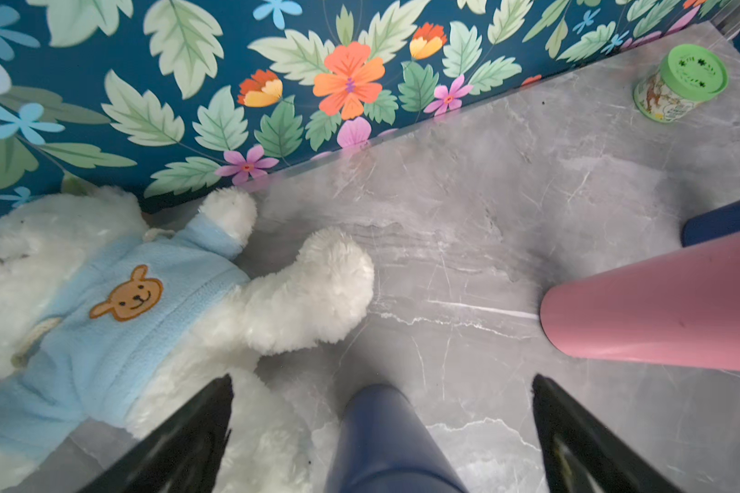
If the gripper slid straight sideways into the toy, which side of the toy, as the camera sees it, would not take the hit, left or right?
Left.
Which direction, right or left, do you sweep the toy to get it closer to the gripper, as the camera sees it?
Right.
